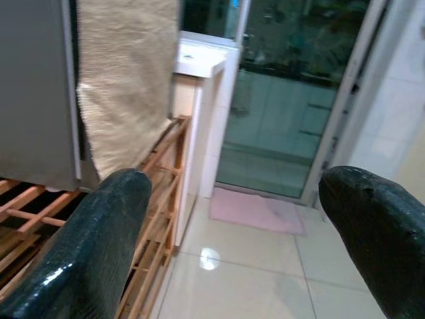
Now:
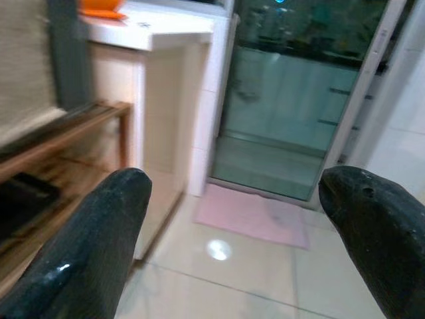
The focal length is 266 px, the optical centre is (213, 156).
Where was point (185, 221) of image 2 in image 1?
[202, 219]
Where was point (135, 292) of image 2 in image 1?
[175, 277]
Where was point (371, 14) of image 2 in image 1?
[337, 42]
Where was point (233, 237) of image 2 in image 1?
[244, 229]
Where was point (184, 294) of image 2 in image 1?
[215, 275]
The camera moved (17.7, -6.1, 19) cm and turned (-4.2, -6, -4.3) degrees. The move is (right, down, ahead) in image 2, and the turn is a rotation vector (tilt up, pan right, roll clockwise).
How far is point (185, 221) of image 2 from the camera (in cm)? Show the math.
Match in image 1: (202, 219)
Lens distortion: small
Corrected for the turn = (202, 219) rotated by (4.2, 6, 4.3) degrees = (226, 199)
Disparity in x = 226 - 185 = 41 px
Pixels from centre = 226 - 213 = 13 px
Depth = (focal length * move right - pixels from centre * move ahead) / disparity = (266 * 17.7 - 13 * 19) / 41 = (4708.2 - 247) / 41 = 4461.2 / 41 = 108.8 cm
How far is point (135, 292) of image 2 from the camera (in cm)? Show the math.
Match in image 1: (175, 277)
Lens distortion: small
Corrected for the turn = (175, 277) rotated by (4.2, 6, 4.3) degrees = (196, 251)
Disparity in x = 196 - 135 = 61 px
Pixels from centre = 196 - 213 = -17 px
Depth = (focal length * move right - pixels from centre * move ahead) / disparity = (266 * 17.7 - (-17) * 19) / 61 = (4708.2 - (-323)) / 61 = 5031.2 / 61 = 82.5 cm
